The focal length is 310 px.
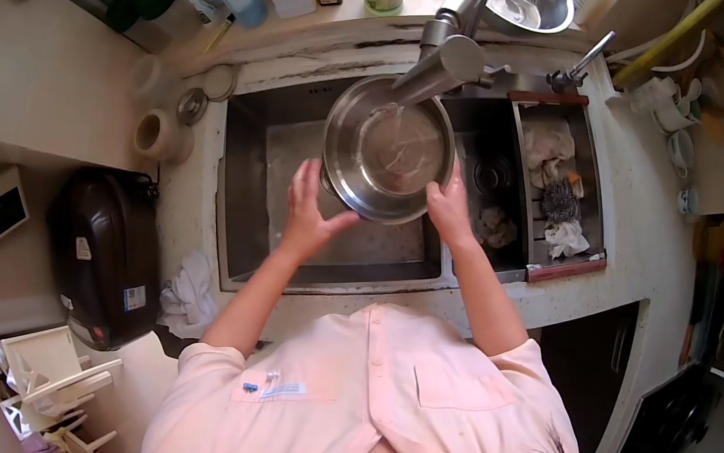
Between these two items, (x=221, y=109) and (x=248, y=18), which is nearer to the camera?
(x=248, y=18)

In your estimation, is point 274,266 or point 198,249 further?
point 198,249

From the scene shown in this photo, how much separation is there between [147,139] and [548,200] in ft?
2.66

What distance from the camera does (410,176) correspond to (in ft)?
1.68

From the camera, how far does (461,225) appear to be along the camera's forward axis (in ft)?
1.28

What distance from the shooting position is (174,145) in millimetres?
492

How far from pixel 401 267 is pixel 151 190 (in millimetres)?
608

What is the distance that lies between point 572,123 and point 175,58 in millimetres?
922

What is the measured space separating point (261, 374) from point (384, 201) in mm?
329

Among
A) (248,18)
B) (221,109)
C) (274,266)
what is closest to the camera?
(274,266)

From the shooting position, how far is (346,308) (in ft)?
1.78

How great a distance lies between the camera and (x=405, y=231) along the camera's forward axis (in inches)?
29.65

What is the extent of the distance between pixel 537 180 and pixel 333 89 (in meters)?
0.47

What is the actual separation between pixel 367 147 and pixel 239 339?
15.20 inches

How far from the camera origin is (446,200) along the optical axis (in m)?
0.40

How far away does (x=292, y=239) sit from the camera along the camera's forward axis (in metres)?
0.43

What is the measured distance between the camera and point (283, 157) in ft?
2.55

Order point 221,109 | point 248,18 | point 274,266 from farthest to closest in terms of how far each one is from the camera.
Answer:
point 221,109
point 248,18
point 274,266

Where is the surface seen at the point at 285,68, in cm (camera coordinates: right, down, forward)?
(-15.2, -32.2, 55.3)

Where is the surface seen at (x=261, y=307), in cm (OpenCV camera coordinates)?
(-13.9, 11.5, 40.3)

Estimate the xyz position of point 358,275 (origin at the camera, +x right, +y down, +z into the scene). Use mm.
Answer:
(-7, 124, 767)

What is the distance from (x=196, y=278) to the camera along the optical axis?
54.1cm

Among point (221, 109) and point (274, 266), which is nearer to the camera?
point (274, 266)
